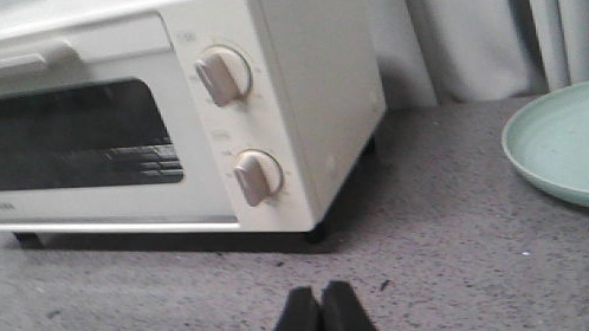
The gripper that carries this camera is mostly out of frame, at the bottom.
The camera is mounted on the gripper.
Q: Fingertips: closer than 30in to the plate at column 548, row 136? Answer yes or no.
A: yes
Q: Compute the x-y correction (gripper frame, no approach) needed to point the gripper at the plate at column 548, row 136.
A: 7.8in to the right, 3.0in down
